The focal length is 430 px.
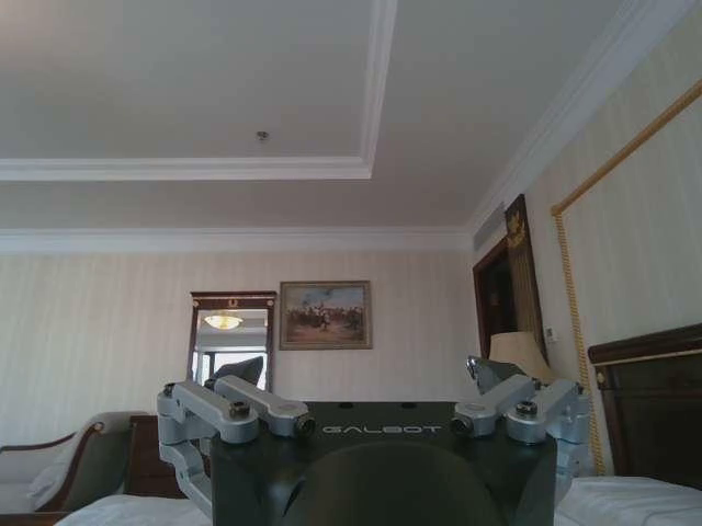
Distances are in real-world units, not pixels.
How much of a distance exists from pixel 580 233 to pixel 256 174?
2.12 metres

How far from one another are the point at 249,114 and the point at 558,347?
2.25m

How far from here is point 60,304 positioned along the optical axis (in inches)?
150.25

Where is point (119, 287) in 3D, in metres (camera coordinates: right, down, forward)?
(-2.065, 0.201, 3.874)

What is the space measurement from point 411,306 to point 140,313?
7.938ft

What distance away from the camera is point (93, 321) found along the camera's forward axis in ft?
12.38

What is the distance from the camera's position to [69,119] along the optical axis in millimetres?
2579

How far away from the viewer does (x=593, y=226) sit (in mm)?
2079

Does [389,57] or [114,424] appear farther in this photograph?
[114,424]

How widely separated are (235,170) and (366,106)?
1.12 meters

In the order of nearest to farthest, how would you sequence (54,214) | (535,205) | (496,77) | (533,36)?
1. (533,36)
2. (496,77)
3. (535,205)
4. (54,214)

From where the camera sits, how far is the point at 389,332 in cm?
379.4

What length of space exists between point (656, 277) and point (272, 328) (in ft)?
9.34

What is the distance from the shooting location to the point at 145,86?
2.30 m

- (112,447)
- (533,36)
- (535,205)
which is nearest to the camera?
(533,36)

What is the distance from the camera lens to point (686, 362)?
1.48 m

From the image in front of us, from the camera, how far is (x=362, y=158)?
306.4 cm

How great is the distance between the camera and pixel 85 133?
106.65 inches

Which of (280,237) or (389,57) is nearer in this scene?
(389,57)

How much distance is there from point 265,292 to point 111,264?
4.849ft

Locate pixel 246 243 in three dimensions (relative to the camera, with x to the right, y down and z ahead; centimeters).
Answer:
(-93.8, -20.4, 401.9)

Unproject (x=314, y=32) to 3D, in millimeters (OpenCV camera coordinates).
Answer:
(-150, -1085, 1983)

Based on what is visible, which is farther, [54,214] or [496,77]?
[54,214]
